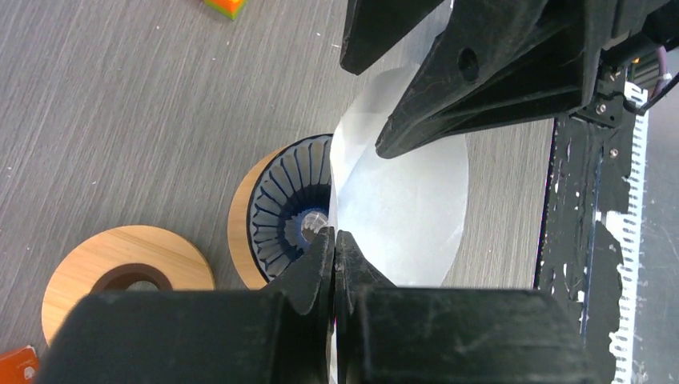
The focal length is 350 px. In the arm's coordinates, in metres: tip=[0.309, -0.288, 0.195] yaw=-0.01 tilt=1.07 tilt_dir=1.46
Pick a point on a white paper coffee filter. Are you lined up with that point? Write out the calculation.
White paper coffee filter: at (401, 200)
Going straight down, the gripper lands at: (301, 248)
Gap right in the image: about 0.037 m
Gap up in the image: about 0.019 m
Image right, in the arm's axes = (cos(yaw), sin(yaw)) = (cos(-0.01), sin(-0.01)) = (1.000, -0.010)
Image up, in the arm's axes = (-sin(yaw), cos(yaw)) = (0.010, 1.000)
Move = gap right * image right + gap up * image up = 0.037 * (1.000, -0.010) + 0.019 * (0.010, 1.000) = (0.037, 0.019) m
Target = tip + move = (0.309, -0.288) + (0.037, 0.019) = (0.346, -0.269) m
Distance to move = sqrt(0.037^2 + 0.019^2) = 0.042 m
Lined up (within 0.02 m)? 0.042 >= 0.02, so no
